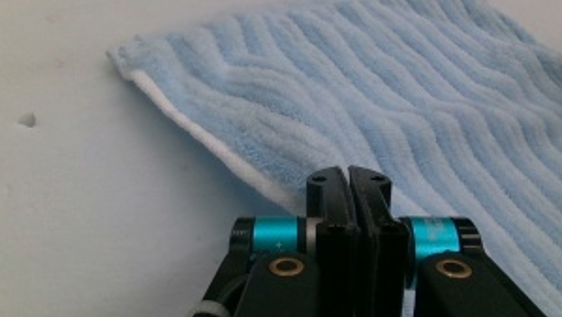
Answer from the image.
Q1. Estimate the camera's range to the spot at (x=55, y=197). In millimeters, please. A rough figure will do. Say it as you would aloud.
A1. one hundred thirty-seven millimetres

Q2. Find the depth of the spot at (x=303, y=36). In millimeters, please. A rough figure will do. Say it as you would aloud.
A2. two hundred sixteen millimetres

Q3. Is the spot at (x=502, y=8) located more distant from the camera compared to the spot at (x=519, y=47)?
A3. yes

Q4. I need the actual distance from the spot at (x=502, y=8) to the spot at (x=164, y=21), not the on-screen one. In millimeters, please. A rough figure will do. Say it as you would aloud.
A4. two hundred forty-seven millimetres

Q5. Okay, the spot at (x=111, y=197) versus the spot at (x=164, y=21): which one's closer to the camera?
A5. the spot at (x=111, y=197)

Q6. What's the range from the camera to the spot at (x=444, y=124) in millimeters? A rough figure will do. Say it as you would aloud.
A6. one hundred eighty-five millimetres

